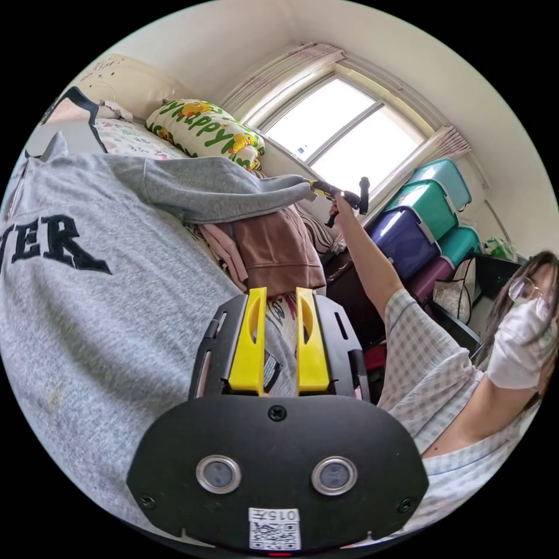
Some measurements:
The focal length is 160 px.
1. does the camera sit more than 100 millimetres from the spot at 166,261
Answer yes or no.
Yes.
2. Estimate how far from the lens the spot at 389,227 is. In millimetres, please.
Approx. 855 millimetres.
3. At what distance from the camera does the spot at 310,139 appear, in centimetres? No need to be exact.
Approx. 135 centimetres.
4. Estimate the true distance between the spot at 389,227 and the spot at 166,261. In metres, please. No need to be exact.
Approx. 1.11 metres.
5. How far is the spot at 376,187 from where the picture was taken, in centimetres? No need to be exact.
Approx. 130 centimetres.
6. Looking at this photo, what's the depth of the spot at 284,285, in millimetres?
Approx. 353 millimetres.
